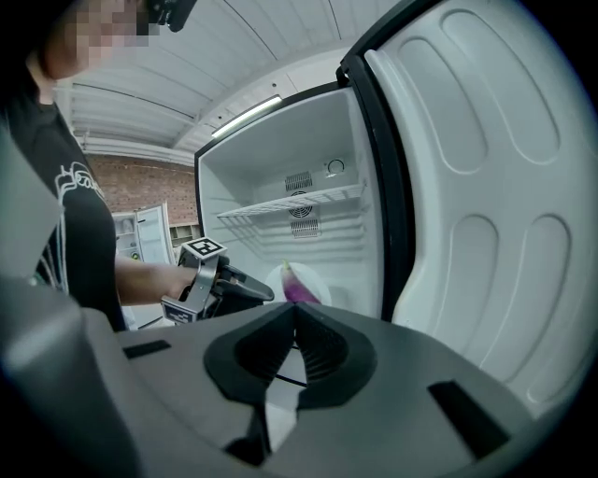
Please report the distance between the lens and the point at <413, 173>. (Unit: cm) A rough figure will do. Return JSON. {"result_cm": 9}
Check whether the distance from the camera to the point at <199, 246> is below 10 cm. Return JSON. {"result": false}
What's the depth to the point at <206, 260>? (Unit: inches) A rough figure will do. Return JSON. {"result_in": 8}
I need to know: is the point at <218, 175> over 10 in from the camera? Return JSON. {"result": true}
